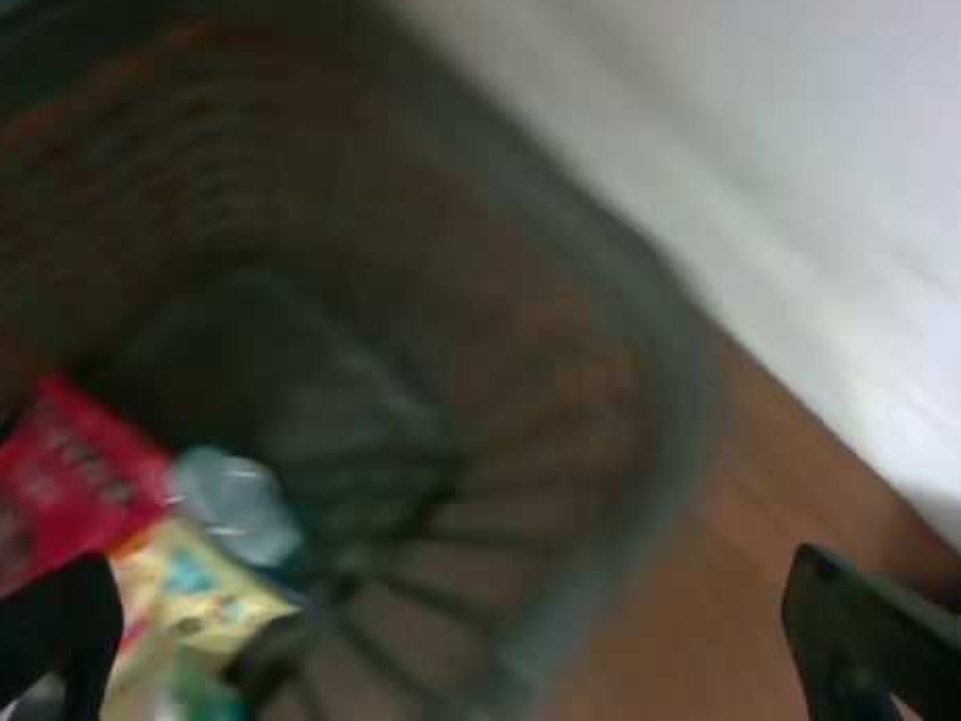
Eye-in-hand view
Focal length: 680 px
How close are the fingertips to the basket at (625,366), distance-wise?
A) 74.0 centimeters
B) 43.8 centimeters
B)
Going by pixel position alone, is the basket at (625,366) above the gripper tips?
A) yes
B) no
A)
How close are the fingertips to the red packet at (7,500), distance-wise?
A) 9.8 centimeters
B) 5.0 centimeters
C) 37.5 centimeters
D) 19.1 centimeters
C)
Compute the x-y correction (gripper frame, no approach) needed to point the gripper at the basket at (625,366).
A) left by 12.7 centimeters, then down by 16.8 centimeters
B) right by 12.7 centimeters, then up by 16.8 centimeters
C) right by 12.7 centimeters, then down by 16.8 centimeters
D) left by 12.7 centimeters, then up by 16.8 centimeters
C)
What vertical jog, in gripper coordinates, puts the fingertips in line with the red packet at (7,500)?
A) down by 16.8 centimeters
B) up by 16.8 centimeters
A)
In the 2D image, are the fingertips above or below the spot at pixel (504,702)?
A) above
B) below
A)
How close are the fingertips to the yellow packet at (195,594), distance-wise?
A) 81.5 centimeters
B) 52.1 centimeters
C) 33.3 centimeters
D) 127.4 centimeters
C)
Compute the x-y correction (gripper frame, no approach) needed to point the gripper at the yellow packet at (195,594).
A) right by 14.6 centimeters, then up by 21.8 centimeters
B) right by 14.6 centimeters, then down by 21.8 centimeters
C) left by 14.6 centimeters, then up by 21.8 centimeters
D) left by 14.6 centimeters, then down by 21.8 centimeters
D)
